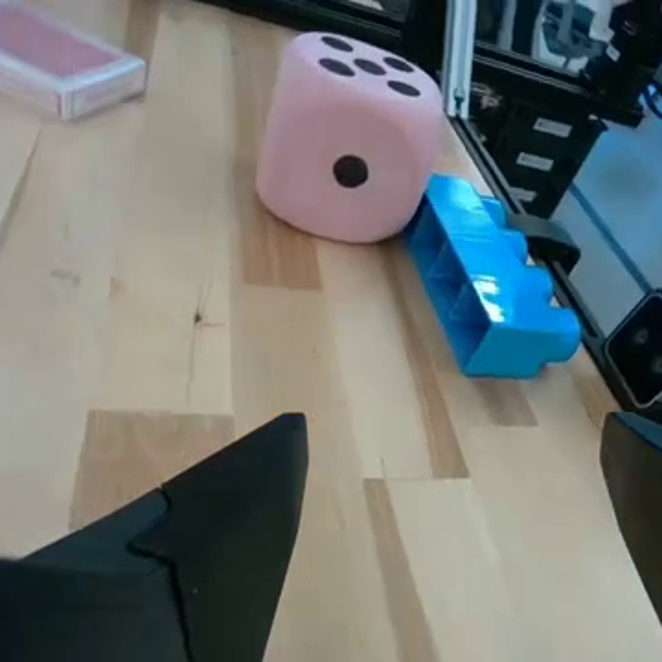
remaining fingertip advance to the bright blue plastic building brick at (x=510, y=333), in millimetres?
147 millimetres.
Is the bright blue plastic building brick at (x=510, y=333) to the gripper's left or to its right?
Right.
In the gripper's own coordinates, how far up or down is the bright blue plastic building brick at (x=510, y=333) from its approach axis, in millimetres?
32 millimetres down.
